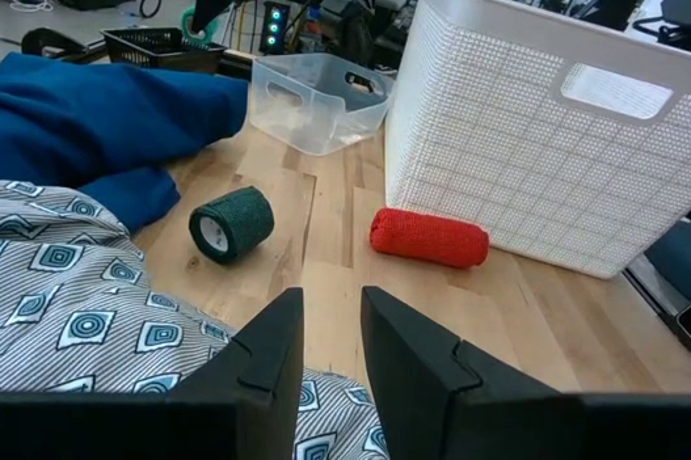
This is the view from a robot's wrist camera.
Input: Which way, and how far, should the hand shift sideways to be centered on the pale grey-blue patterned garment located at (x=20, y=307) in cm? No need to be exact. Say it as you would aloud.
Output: left twelve centimetres
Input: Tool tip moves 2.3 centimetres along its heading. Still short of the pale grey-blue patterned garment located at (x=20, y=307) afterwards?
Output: yes
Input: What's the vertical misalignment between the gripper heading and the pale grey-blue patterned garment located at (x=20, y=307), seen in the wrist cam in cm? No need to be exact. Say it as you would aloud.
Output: down three centimetres
